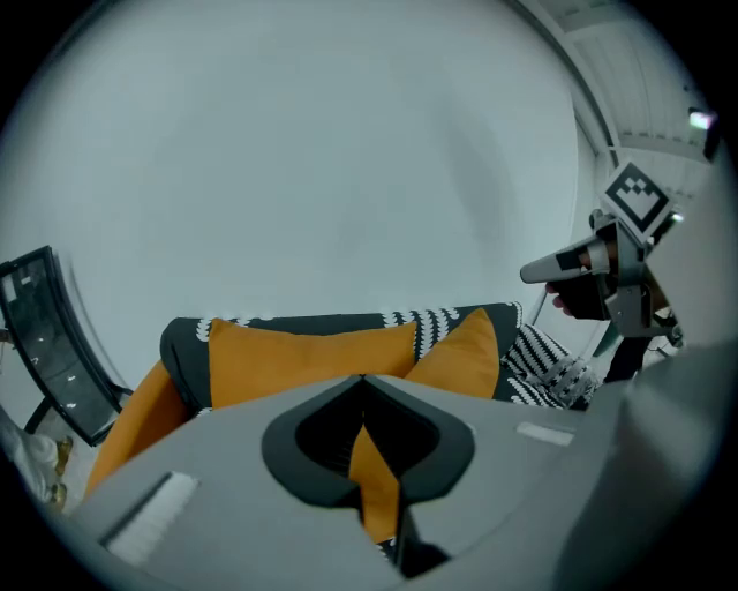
[request] Distance between the surface at (284,274) and the backrest @ (345,323) please
In millimetres, please. Just the number.
[reply] 234
[request] Distance between the surface at (413,202) and the surface at (310,351) please
In millimetres, please. Just the number.
[reply] 489
[request] Distance between the surface at (279,239) and the surface at (366,281) please
In millimetres, please. Just the number.
[reply] 279
[request] Distance between the surface at (522,345) and the surface at (340,353) please
In millimetres, please. Just the number.
[reply] 908
[request] the depth at the backrest @ (345,323) (millimetres)? Just the number.
[reply] 527
[request] For my depth test, please say which of the surface at (279,239) and the surface at (522,345) is the farther object.
[reply] surface at (522,345)
[request] From the camera, how far is the surface at (310,351) (millimetres)? Just the number.
[reply] 354
